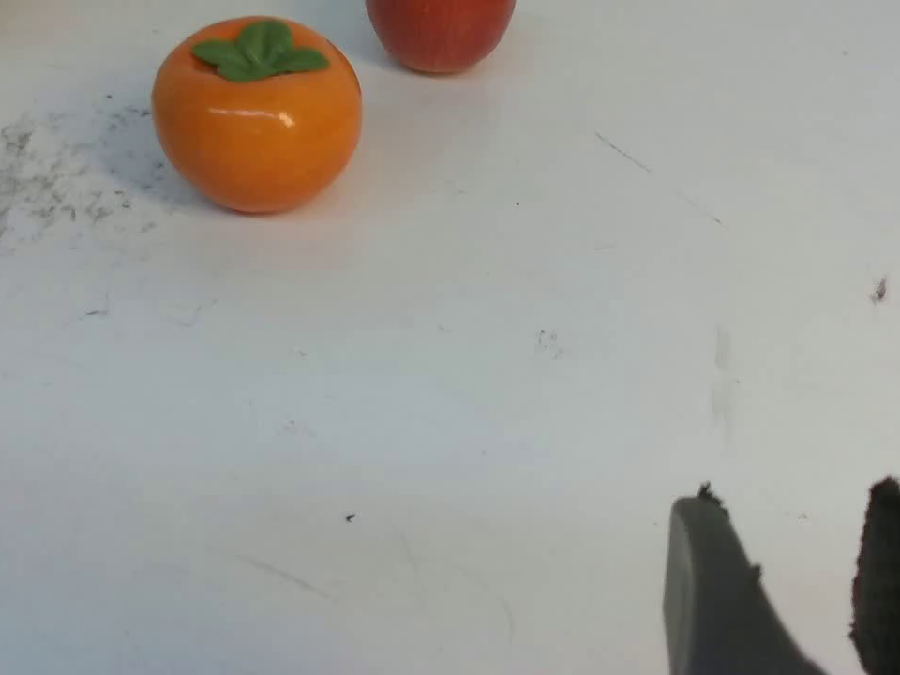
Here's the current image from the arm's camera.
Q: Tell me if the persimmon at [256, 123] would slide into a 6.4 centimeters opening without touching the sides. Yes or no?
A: no
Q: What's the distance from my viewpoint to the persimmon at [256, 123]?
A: 32.1 centimeters
